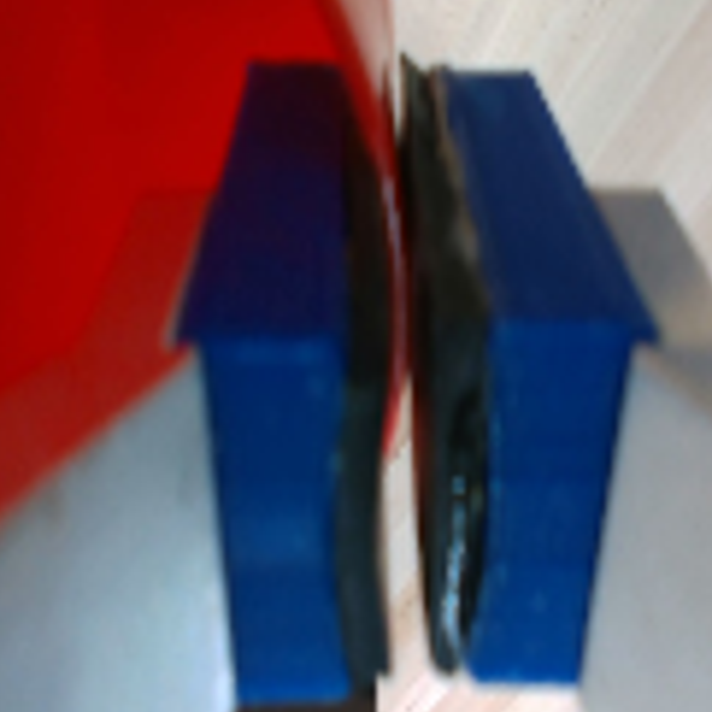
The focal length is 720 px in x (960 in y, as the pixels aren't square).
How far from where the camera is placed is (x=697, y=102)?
1.234ft

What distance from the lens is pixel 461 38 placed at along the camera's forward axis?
0.363m

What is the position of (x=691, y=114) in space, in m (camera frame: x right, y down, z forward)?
(0.175, -0.094, 0.379)

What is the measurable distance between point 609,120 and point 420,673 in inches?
15.07

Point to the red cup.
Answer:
[108,185]

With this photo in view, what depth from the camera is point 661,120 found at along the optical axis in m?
0.381

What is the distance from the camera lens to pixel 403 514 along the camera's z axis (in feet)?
1.706

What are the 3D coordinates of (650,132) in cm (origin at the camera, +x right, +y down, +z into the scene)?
(15.5, -8.8, 38.4)

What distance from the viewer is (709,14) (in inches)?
13.97

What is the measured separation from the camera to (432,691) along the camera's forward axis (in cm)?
62.8

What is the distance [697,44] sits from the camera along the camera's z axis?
1.187 feet

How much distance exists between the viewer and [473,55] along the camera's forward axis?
367 millimetres
